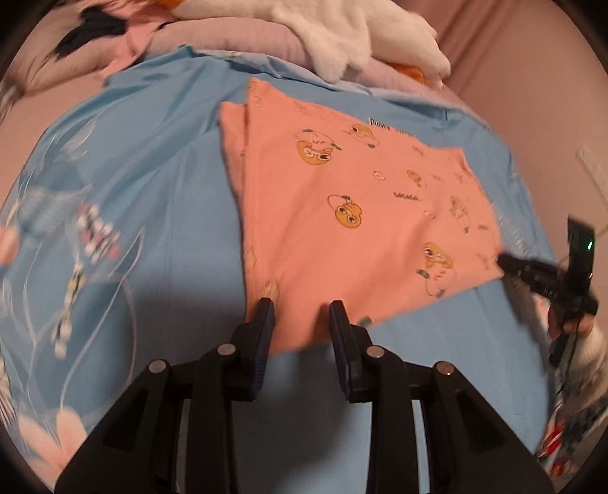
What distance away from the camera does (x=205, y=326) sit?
103mm

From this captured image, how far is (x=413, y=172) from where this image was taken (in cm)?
22.5

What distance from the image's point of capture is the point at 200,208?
13.6cm

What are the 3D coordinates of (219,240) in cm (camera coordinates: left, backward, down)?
(5.0, -13.0, -0.5)

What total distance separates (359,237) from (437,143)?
374mm

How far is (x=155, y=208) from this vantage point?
12.2 cm

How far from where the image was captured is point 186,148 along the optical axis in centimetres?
15.2

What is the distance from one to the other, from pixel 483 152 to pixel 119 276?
2.453 feet

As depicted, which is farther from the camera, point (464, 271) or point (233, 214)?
point (464, 271)

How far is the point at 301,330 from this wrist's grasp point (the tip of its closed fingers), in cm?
1.9

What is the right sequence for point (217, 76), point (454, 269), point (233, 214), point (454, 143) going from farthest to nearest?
point (454, 143) → point (217, 76) → point (454, 269) → point (233, 214)

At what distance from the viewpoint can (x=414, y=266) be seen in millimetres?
150

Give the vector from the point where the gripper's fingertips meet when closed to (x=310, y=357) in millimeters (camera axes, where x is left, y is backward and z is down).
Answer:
(-3, 20, 21)

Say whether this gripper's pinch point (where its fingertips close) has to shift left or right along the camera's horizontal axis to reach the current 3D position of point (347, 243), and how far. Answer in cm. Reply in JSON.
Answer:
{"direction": "right", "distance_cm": 2.6}

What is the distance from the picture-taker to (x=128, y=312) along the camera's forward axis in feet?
0.296

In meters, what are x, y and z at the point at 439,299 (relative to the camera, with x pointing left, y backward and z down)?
(-0.104, -0.157, 0.039)

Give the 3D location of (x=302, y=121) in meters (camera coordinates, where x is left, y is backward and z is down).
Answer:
(0.002, -0.200, -0.122)

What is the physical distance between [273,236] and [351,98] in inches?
11.77

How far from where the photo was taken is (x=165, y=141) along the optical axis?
0.146 meters

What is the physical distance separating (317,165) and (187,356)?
0.154 metres

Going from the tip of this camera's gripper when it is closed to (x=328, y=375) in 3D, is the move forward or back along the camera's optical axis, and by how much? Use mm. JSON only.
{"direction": "back", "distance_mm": 23}

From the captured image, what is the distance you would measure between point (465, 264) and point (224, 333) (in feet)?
0.671

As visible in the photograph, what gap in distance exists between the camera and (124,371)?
75 mm

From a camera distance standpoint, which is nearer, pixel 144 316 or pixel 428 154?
pixel 144 316

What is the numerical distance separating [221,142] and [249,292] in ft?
0.417

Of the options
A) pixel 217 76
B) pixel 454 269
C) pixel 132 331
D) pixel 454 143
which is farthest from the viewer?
pixel 454 143

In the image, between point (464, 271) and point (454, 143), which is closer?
point (464, 271)
